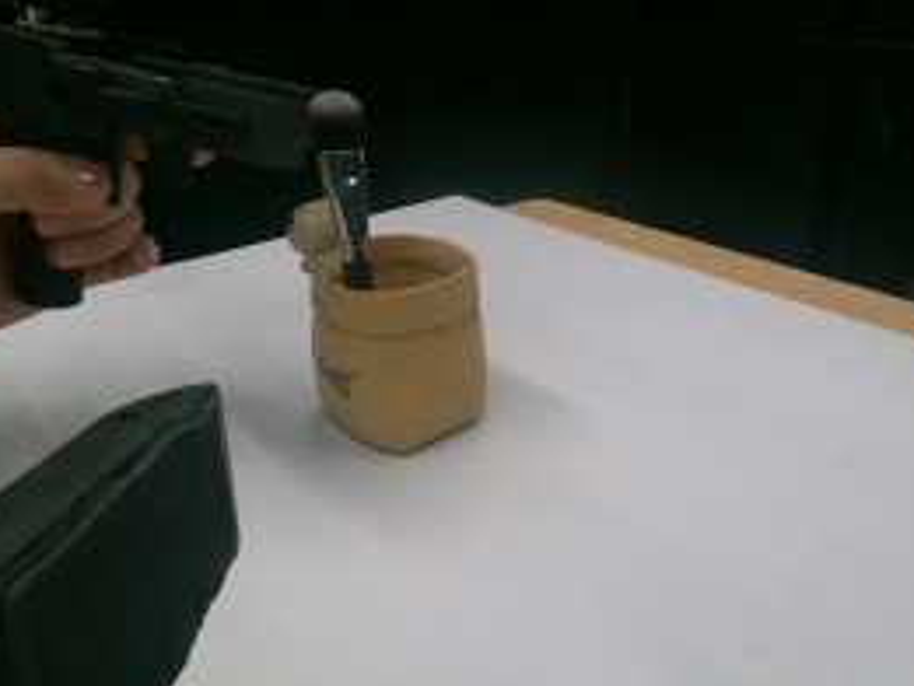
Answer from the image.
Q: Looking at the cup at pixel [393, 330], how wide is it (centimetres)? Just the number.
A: 7.4
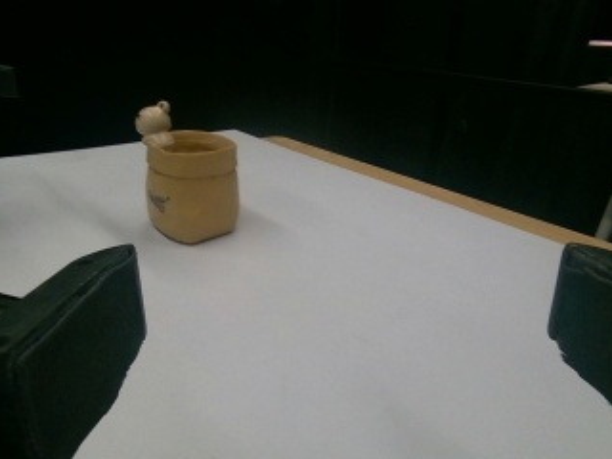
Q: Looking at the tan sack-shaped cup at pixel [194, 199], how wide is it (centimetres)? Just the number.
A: 7.2
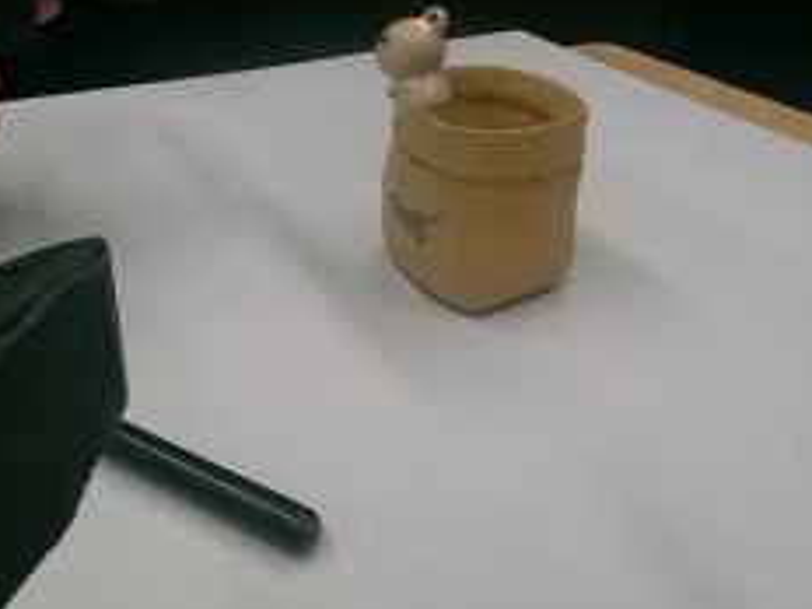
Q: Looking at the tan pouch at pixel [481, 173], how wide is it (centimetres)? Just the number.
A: 7.3
